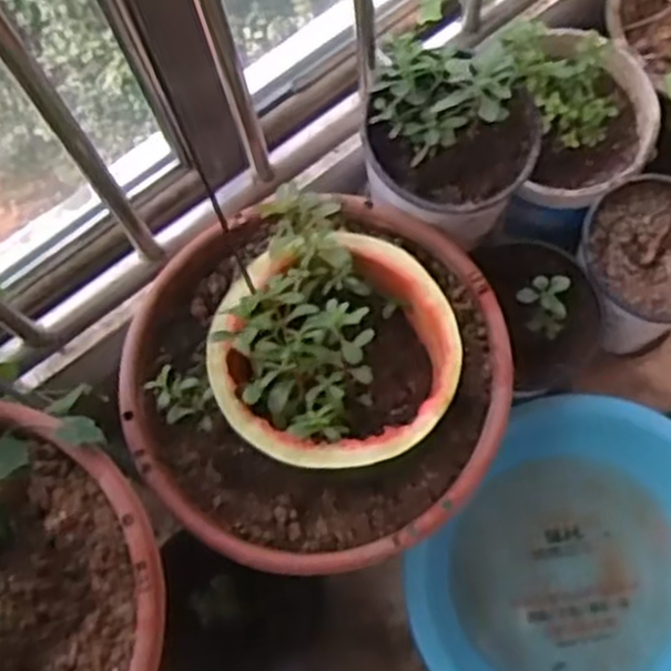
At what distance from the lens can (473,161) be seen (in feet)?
2.593

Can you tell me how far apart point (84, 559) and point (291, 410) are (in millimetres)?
200

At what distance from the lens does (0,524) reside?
659 mm

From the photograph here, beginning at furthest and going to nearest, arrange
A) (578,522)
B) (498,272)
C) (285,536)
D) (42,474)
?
(578,522), (498,272), (285,536), (42,474)

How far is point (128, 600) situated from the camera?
2.059ft

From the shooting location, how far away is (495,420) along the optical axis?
0.721 metres

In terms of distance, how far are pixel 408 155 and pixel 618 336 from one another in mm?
368

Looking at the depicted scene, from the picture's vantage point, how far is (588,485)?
3.194ft

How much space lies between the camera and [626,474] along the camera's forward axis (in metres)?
0.968

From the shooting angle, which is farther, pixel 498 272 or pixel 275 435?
pixel 498 272

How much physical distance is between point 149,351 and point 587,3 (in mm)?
642

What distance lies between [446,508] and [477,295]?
0.195 m

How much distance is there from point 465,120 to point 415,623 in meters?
0.520

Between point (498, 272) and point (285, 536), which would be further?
point (498, 272)

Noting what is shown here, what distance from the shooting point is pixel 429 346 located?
74.0cm

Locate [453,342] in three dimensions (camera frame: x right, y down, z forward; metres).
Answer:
(0.098, 0.006, 0.700)

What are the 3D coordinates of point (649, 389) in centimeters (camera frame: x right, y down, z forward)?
(38.0, 6.6, 100.7)

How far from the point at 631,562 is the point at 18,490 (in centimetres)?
67.1

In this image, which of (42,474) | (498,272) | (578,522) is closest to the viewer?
(42,474)

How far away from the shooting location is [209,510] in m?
0.741

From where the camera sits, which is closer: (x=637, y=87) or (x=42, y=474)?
(x=42, y=474)

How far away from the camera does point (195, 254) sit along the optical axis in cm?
77.5

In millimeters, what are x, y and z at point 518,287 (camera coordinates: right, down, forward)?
(190, -49, 877)
